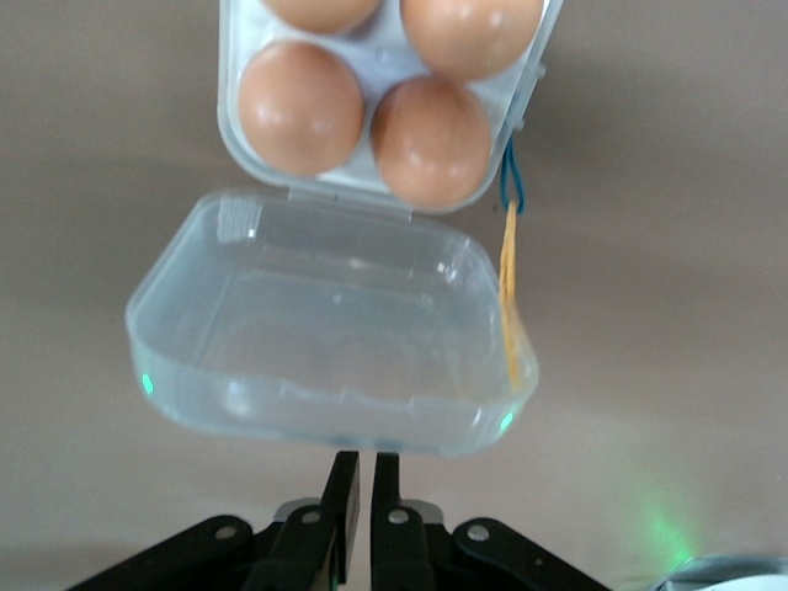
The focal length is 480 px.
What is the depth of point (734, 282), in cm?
28.0
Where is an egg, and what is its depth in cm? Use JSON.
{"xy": [303, 107], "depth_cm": 14.9}
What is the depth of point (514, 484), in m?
0.408
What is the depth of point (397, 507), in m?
0.121
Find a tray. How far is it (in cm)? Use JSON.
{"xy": [383, 86], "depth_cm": 16.0}
